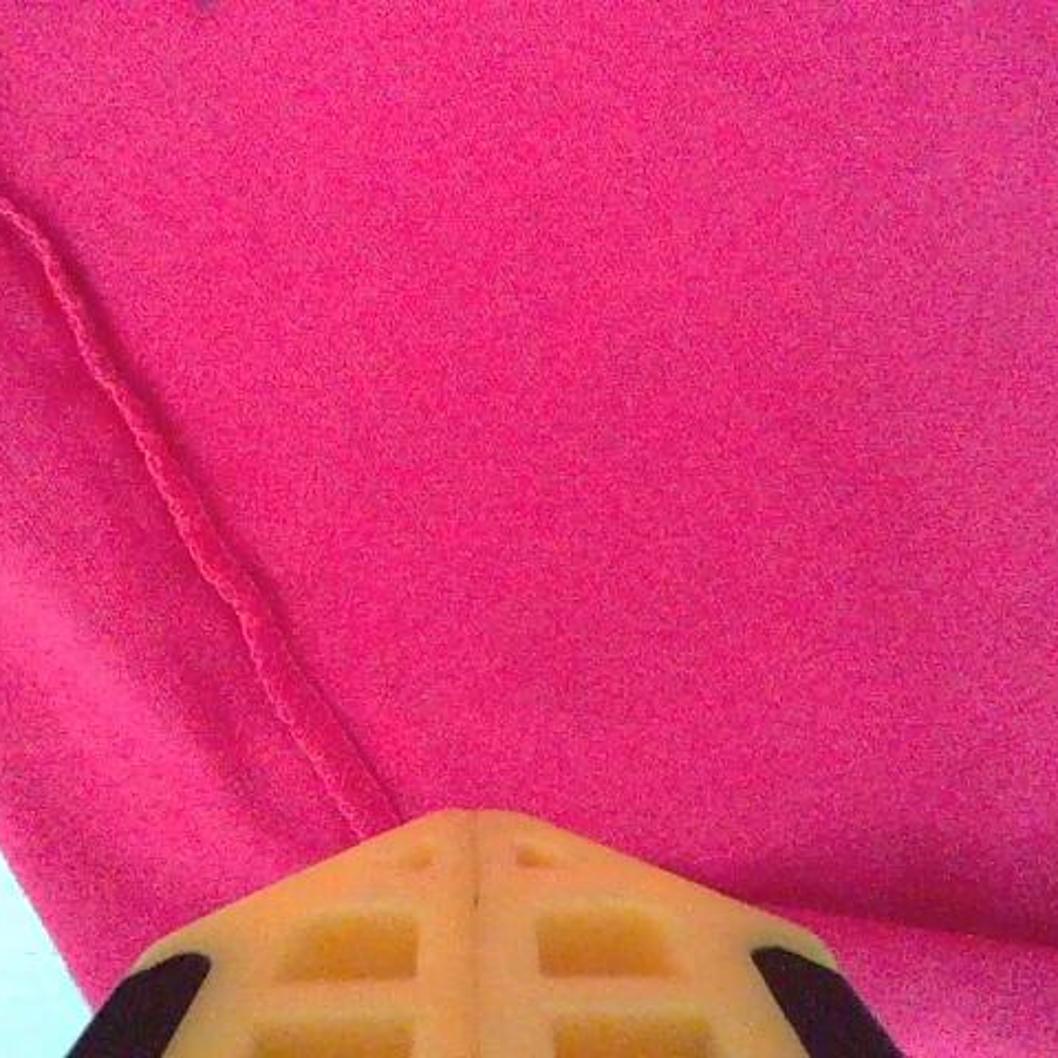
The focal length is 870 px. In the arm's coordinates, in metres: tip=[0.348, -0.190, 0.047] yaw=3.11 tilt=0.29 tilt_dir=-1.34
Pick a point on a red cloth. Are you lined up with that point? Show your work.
Red cloth: pixel (662, 395)
Spot straight below the gripper: (491, 754)
Gap right in the image ≈ 0.021 m
Gap up in the image ≈ 0.049 m
Image right, in the arm's axes = (cos(yaw), sin(yaw)) = (cos(3.11), sin(3.11)) = (-1.000, 0.032)
Image up, in the arm's axes = (-sin(yaw), cos(yaw)) = (-0.032, -1.000)
Move = gap right × image right + gap up × image up = 0.021 × (-1.000, 0.032) + 0.049 × (-0.032, -1.000) = (-0.023, -0.048) m
New position = tip + move = (0.348, -0.190) + (-0.023, -0.048) = (0.325, -0.238) m
Distance to move = √((-0.023)² + (-0.048)²) = 0.053 m
Lined up (within 0.02 m)? 0.053 ≥ 0.02, so no
